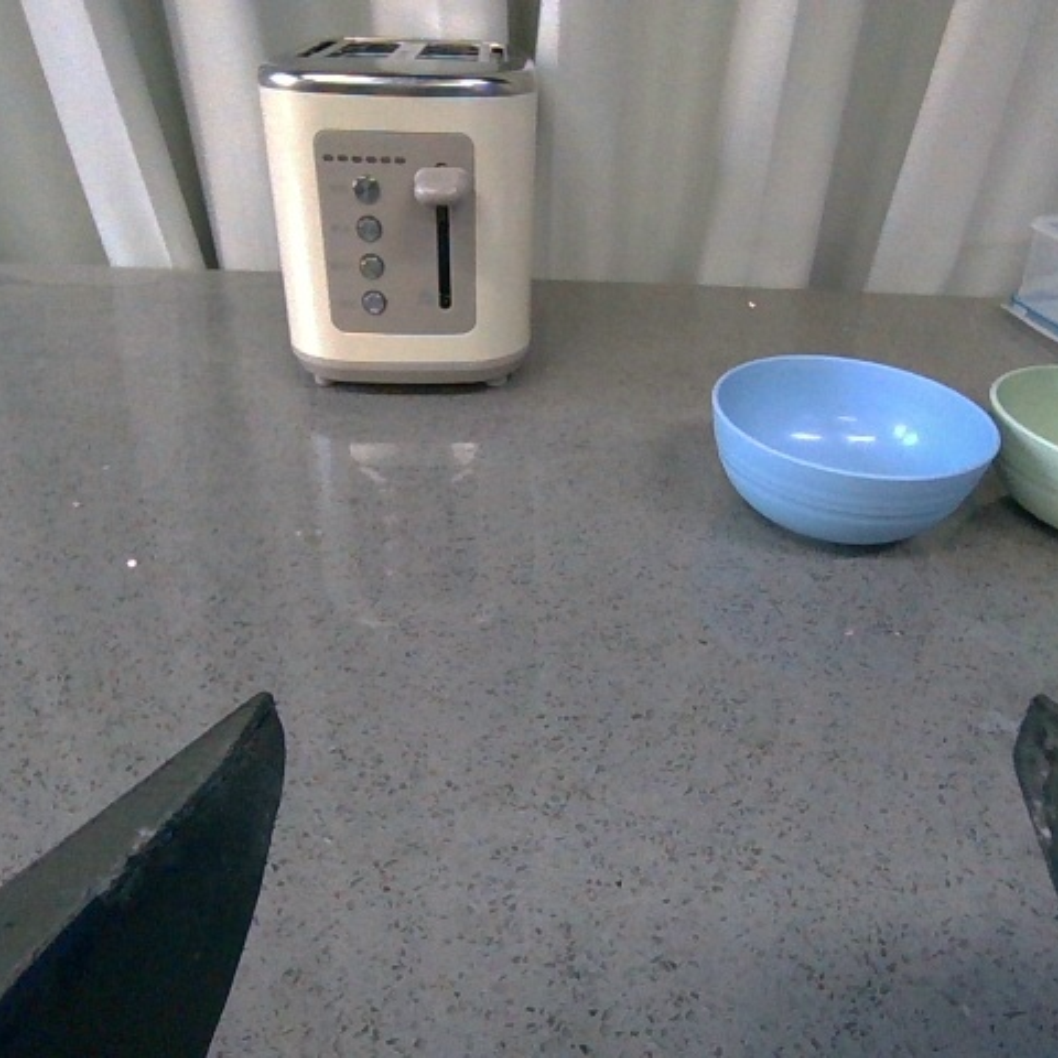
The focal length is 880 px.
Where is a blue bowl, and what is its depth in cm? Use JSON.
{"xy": [849, 446], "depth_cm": 47.6}
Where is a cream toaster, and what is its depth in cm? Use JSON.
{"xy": [400, 208], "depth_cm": 48.0}
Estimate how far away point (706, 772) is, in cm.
30.1
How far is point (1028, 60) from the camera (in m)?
0.700
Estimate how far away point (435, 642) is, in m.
0.353
